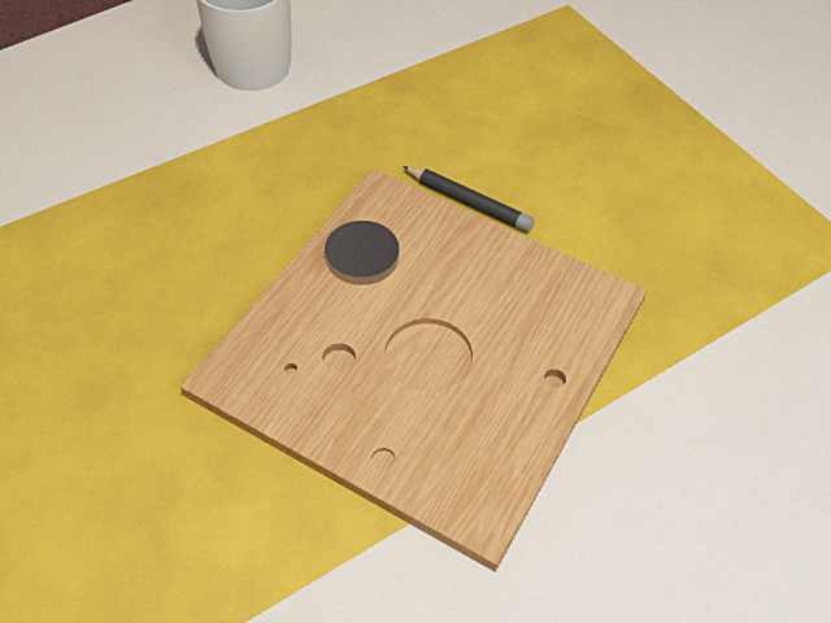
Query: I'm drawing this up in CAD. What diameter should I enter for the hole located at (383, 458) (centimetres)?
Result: 1.3cm
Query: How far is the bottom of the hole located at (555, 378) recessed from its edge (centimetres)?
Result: 0.8cm
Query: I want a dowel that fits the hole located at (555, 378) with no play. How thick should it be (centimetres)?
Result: 1.3cm
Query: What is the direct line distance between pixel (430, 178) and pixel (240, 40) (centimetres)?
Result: 16.8cm
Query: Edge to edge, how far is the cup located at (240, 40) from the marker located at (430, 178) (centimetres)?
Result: 13.1cm
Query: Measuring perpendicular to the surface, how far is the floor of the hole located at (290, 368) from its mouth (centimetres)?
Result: 0.6cm
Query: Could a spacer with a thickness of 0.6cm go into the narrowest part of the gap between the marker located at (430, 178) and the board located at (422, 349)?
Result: Yes
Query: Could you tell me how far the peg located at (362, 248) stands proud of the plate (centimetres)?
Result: 0.8cm
